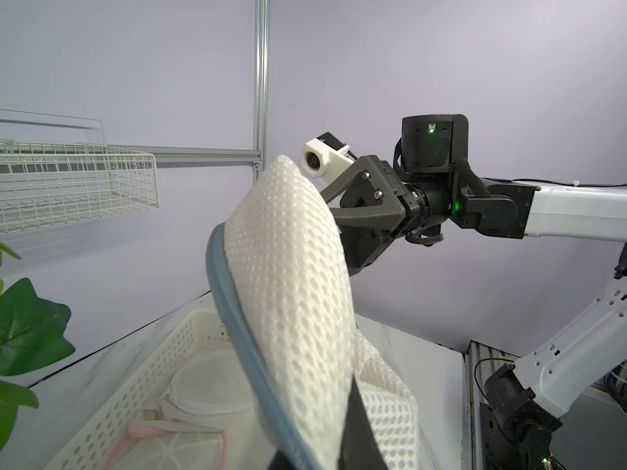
camera range to point (532, 308) = 61.7 centimeters
point (336, 59) camera depth = 68.7 centimeters
distance camera to point (193, 224) = 73.1 centimeters
Distance (point (336, 59), point (124, 368)) = 82.0 centimeters
sensor-to-point (252, 134) distance = 83.5 centimeters
farthest of point (124, 368) and point (236, 65) = Point (236, 65)
